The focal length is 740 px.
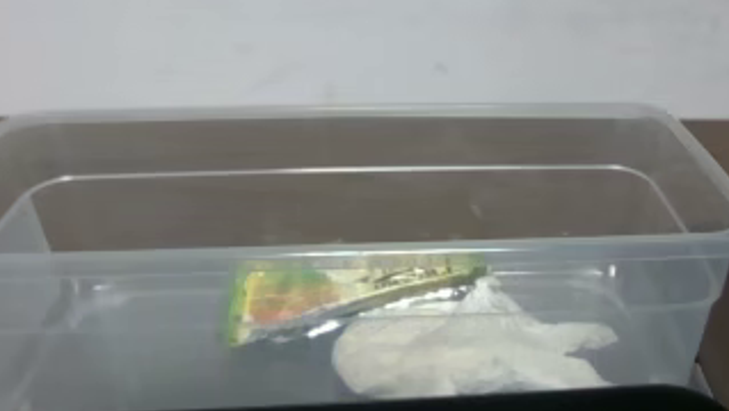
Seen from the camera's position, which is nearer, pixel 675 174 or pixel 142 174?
pixel 675 174

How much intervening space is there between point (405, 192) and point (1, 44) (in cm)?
38.5

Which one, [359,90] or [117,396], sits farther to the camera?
[359,90]

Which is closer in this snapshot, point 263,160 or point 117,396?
point 117,396

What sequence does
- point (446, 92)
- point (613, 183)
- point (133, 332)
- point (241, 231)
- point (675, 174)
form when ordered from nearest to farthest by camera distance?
point (133, 332)
point (675, 174)
point (613, 183)
point (241, 231)
point (446, 92)

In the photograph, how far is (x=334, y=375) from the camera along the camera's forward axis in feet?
0.939

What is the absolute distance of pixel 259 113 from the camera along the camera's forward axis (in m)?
0.376

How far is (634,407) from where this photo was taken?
0.910 feet

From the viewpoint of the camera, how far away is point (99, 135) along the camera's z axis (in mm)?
374

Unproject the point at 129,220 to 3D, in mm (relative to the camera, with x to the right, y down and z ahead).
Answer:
(-118, 8, 393)

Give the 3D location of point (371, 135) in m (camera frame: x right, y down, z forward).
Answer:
(0.005, -0.035, 0.376)

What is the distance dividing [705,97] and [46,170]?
1.624 ft

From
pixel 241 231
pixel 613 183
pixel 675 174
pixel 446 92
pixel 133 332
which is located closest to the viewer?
pixel 133 332

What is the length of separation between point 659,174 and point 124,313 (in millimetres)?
243

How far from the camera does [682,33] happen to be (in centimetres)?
57.2

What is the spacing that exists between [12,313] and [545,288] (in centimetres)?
18.8

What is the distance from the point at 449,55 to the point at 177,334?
1.254 feet

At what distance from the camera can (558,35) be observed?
1.895 ft

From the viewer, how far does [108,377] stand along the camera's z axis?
285 millimetres

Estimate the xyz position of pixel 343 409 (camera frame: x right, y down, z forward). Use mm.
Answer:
(-7, 76, 277)

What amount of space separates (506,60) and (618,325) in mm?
356

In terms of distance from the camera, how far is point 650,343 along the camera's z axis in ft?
0.919

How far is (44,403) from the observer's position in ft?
0.968
